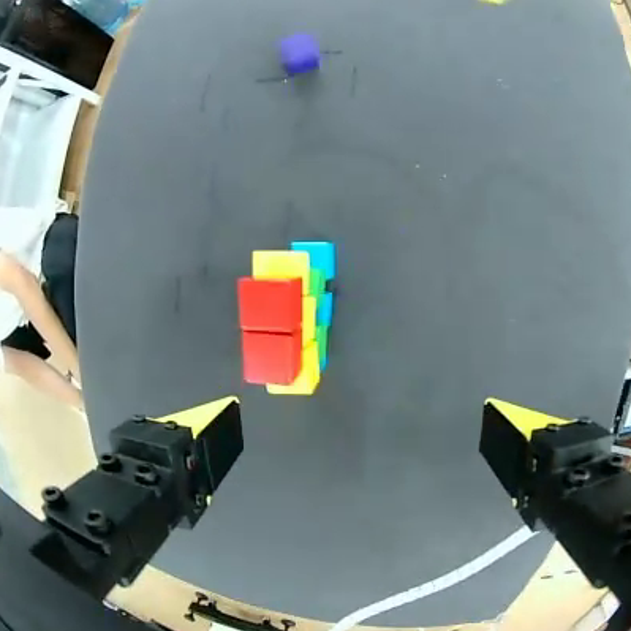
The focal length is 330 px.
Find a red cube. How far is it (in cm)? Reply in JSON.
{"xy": [272, 355], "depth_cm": 18.3}
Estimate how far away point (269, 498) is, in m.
0.316
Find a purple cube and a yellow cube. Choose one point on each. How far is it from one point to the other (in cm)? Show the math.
Purple cube: at (301, 52), depth ≈ 25.8 cm
Yellow cube: at (272, 266), depth ≈ 21.0 cm
Gap across the image ≈ 20.7 cm
Depth gap = 25.8 − 21.0 = 4.8 cm
Distance = √(gap across the image² + depth gap²) = √(20.7² + 4.8²) = 21.2 cm
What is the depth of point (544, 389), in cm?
28.7
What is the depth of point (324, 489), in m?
0.310
